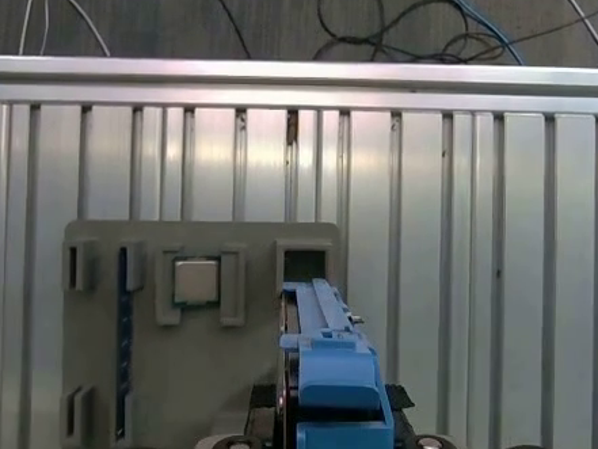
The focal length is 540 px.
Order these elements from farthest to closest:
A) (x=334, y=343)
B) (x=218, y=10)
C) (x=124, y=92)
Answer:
(x=218, y=10) → (x=124, y=92) → (x=334, y=343)

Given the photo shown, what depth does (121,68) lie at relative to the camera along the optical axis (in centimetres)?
40.8

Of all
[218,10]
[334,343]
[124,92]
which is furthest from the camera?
[218,10]

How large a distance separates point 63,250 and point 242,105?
0.554 ft

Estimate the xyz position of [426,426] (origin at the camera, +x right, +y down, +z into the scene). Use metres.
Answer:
(0.097, 0.153, 0.416)

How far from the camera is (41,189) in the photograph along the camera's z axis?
409 mm

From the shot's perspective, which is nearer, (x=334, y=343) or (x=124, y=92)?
(x=334, y=343)

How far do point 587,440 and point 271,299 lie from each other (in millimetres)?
265

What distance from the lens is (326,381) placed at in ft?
0.41

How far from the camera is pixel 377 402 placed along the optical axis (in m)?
0.12

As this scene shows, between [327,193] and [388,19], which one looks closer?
[327,193]

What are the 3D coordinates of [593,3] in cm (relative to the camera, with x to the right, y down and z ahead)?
(70.4, -52.9, 126.7)

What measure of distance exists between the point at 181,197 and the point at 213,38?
0.94 metres

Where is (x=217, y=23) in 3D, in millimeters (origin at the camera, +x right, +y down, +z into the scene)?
(-192, -473, 1245)

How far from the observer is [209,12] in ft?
4.08

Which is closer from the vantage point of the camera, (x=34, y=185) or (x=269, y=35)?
(x=34, y=185)

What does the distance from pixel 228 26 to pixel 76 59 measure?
90.3 centimetres

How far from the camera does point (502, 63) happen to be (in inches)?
49.49

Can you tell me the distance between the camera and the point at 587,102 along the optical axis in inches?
16.29

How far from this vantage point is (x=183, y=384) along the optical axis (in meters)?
0.40

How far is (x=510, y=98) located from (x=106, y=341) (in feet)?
1.18

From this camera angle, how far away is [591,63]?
4.149ft
